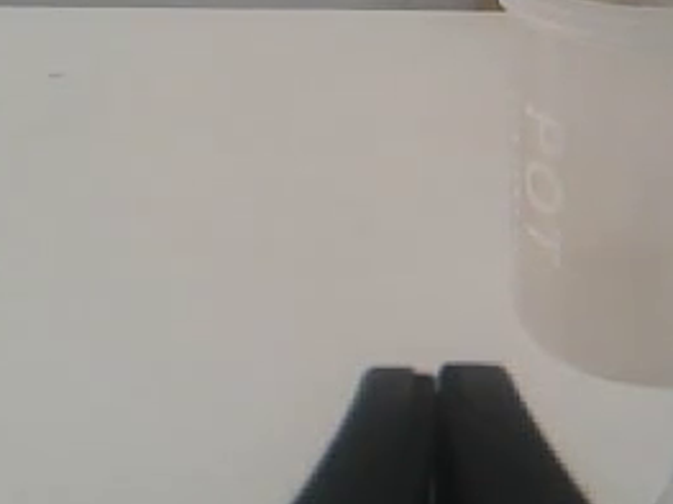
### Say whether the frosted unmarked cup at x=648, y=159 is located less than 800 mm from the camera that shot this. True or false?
True

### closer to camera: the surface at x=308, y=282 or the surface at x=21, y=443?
The surface at x=21, y=443

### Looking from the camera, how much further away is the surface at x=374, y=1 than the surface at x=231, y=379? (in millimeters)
Roughly 293 mm

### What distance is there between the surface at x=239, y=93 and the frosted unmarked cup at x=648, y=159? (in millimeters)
Roughly 296 mm

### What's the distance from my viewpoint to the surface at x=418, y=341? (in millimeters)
Roughly 448 mm

